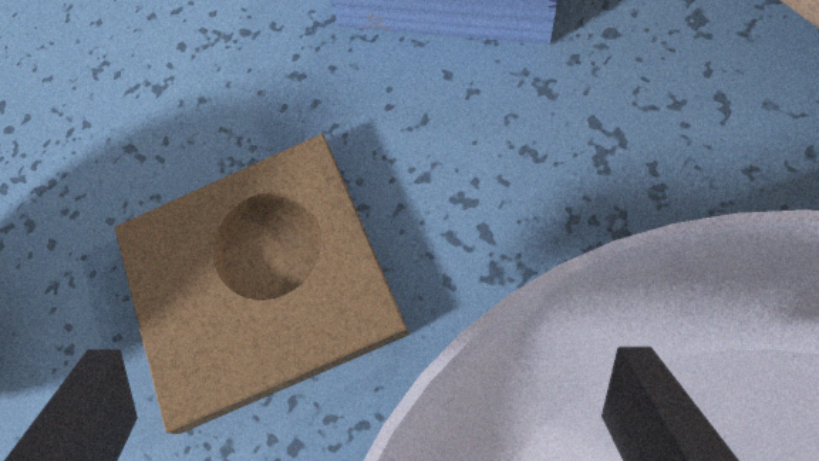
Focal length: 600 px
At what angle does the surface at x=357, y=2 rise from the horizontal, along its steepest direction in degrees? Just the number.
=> 90
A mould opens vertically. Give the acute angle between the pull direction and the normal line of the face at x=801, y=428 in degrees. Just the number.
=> 0
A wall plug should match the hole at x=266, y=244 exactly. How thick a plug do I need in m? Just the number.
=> 0.031
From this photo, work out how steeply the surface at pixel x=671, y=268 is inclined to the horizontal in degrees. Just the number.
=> 47
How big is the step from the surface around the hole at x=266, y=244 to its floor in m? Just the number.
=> 0.007
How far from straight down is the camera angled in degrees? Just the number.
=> 21
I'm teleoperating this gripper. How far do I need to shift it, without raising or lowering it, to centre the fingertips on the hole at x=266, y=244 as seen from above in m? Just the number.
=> 0.055
